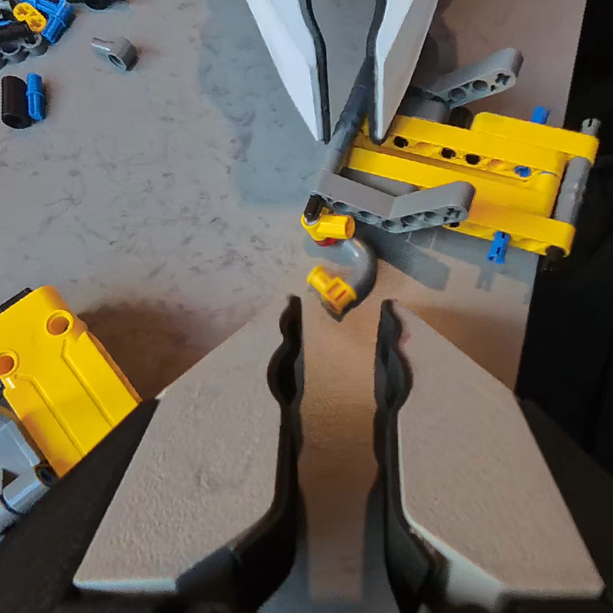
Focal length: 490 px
point column 140, row 548 depth estimate: 0.07m.
point column 484, row 196 depth estimate: 0.15m.
point column 448, row 495 depth estimate: 0.07m.
point column 112, row 140 depth estimate: 0.19m.
